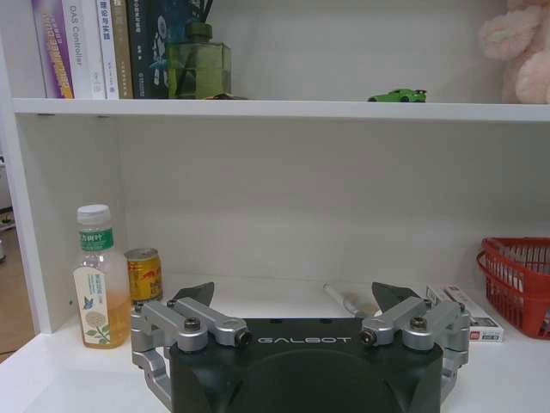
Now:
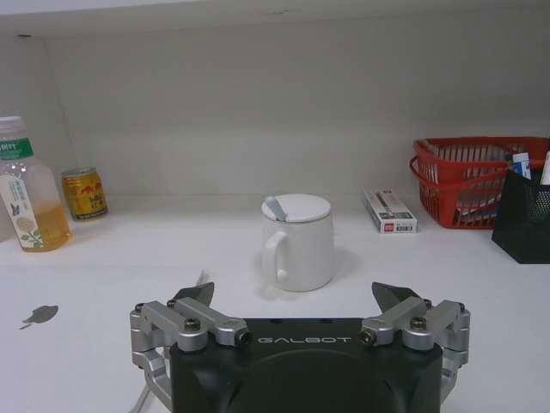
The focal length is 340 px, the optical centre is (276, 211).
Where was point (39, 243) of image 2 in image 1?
[106, 339]
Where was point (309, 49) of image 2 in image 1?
[381, 147]
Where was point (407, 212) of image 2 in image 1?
[488, 317]
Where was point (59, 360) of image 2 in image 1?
out of view
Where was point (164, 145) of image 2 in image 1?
[223, 227]
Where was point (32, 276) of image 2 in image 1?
[110, 388]
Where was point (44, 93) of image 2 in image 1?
[110, 170]
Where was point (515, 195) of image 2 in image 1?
out of view
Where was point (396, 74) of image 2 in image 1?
[464, 175]
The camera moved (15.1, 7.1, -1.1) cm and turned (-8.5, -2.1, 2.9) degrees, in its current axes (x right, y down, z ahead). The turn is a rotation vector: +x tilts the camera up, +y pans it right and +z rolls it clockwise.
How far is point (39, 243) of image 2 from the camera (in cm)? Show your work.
Same point in image 1: (106, 339)
Lens distortion: small
Without the rotation = (106, 339) rotated by (8.5, 2.1, -2.9) degrees = (133, 290)
Disparity in x = 133 - 39 = 94 px
Pixels from centre = 133 - 276 = -143 px
Depth = (focal length * move right - pixels from centre * move ahead) / disparity = (340 * 15.1 - (-143) * (-1.1)) / 94 = (5134 - 157.3) / 94 = 4976.7 / 94 = 52.9 cm
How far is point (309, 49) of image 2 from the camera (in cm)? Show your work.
Same point in image 1: (381, 147)
Lens distortion: small
Without the rotation = (381, 147) rotated by (8.5, 2.1, -2.9) degrees = (395, 86)
Disparity in x = 395 - 309 = 86 px
Pixels from centre = 395 - 276 = 119 px
Depth = (focal length * move right - pixels from centre * move ahead) / disparity = (340 * 15.1 - 119 * (-1.1)) / 86 = (5134 - (-130.9)) / 86 = 5264.9 / 86 = 61.2 cm
